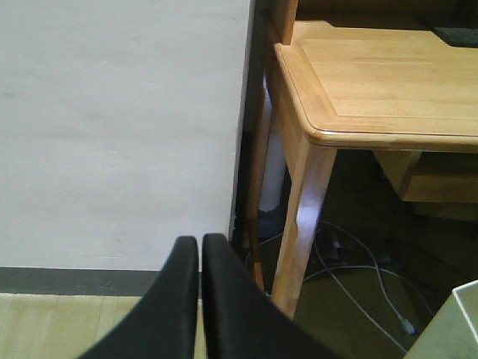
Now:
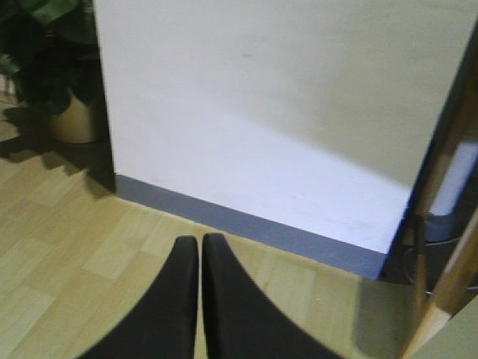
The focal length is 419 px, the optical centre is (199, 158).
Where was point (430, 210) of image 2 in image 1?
[260, 208]
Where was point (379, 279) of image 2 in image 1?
hidden
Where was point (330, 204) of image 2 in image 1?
[159, 237]
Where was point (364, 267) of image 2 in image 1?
hidden
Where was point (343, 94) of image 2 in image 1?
[136, 122]
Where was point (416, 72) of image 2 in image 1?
[203, 89]
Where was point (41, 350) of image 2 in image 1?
out of view
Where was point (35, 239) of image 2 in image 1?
out of view
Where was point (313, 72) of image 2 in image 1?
[95, 103]
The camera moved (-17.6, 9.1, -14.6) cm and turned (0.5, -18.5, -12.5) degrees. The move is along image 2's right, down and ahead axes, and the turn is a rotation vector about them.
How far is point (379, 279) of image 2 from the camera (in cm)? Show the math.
Match in image 1: hidden, so can't triangulate
Depth: about 127.8 cm
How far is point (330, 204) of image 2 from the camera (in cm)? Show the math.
Match in image 1: (159, 237)
Lens distortion: small
Without the rotation = (159, 237) rotated by (-0.5, 18.5, 12.5) degrees = (278, 246)
Parallax in x = 278 - 330 = -52 px
Pixels from centre = 278 - 199 = 79 px
Depth = (focal length * move right - pixels from centre * move ahead) / parallax = (419 * (-17.6) - 79 * (-14.6)) / (-52) = (-7374.4 - (-1153.4)) / (-52) = -6221 / (-52) = 119.6 cm
